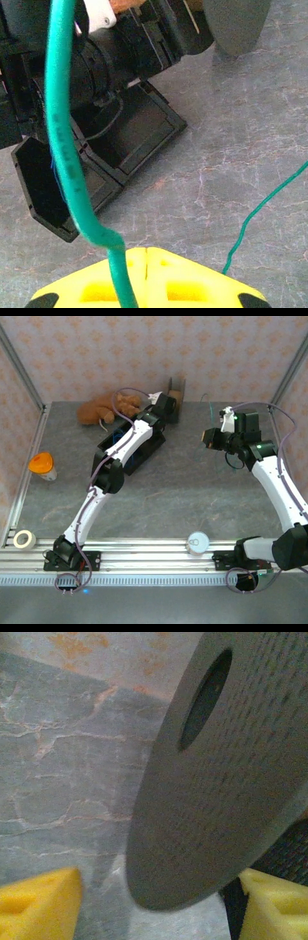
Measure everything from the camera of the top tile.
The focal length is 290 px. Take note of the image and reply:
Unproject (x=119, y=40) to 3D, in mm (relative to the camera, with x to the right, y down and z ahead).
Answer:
(-32, -107, 269)

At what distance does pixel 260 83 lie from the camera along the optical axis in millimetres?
374

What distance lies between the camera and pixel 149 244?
381 mm

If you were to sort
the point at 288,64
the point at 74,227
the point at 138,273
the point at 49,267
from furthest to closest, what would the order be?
1. the point at 49,267
2. the point at 74,227
3. the point at 288,64
4. the point at 138,273

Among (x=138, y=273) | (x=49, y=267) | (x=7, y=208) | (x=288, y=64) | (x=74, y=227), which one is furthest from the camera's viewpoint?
(x=7, y=208)

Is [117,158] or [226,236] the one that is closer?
[226,236]

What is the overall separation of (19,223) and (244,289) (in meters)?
0.547

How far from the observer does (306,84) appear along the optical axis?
1.129ft

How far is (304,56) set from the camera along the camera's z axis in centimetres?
35.6

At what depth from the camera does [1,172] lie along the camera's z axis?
0.616 metres

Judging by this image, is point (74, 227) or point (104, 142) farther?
point (104, 142)

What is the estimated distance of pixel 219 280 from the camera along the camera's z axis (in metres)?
0.070

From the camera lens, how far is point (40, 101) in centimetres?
20.9

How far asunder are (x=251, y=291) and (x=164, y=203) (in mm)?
325

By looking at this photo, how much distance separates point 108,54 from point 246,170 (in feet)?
0.681

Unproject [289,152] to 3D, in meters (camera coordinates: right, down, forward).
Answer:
(0.153, -0.002, 0.329)

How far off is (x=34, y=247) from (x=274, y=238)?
385 millimetres

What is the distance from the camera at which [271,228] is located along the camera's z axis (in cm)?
31.3

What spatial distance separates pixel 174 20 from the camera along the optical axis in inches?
10.56

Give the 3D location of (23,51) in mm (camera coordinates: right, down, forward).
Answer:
(-88, -69, 189)

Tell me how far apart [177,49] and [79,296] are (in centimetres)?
25.6

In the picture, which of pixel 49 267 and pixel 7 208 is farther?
pixel 7 208
